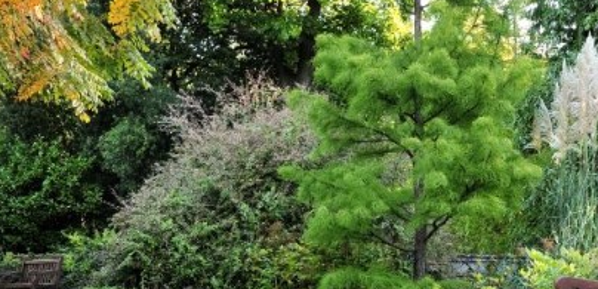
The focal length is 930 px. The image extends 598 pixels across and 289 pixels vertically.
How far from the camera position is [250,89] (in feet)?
61.7

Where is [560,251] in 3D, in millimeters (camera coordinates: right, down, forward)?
(3009, 1226, 10565)

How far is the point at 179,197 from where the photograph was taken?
51.2ft

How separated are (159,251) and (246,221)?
61.9 inches

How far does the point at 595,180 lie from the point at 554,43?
286 inches

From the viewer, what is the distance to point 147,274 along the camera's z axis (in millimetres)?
15250

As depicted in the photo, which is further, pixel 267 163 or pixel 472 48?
pixel 267 163

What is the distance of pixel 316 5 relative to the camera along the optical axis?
24.4 metres

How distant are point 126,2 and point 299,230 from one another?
756cm

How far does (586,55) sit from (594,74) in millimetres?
474

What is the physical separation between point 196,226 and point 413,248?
13.4ft

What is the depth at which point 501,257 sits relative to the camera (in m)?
13.4

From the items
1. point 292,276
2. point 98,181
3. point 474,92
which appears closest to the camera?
point 474,92

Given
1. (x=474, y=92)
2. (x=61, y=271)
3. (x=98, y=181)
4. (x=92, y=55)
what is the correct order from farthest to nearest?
(x=98, y=181) > (x=61, y=271) > (x=474, y=92) > (x=92, y=55)

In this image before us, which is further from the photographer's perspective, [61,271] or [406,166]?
[61,271]

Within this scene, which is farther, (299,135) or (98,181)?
(98,181)

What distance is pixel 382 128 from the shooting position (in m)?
11.8

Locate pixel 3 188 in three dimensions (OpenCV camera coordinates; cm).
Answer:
(-760, 115, 2408)

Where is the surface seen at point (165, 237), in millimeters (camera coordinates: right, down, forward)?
(-2197, 1532, 15237)

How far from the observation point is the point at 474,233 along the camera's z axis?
15607mm

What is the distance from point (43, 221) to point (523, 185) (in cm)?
1642

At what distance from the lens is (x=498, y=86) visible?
11.4m

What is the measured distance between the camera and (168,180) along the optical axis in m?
16.7
